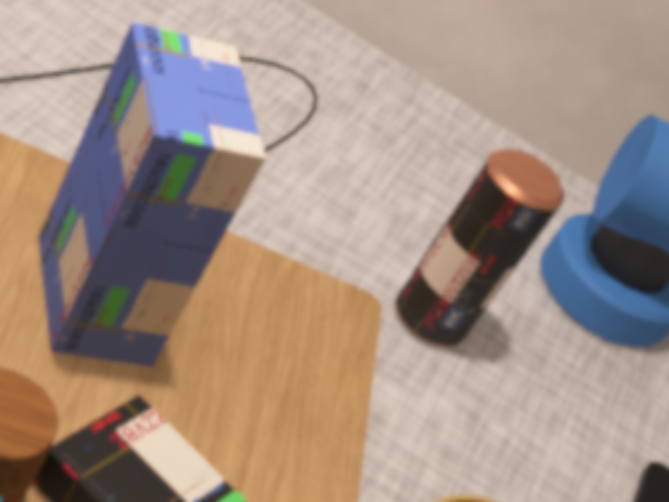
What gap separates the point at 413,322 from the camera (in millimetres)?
986

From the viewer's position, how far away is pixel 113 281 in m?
0.811

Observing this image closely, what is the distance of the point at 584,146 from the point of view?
122.3 cm

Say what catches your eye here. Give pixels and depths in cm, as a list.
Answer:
- can (479, 246): 94.0 cm
- box (146, 196): 77.2 cm

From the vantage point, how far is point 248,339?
3.020 ft

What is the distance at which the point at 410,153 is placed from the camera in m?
1.151

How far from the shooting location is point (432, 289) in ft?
3.180
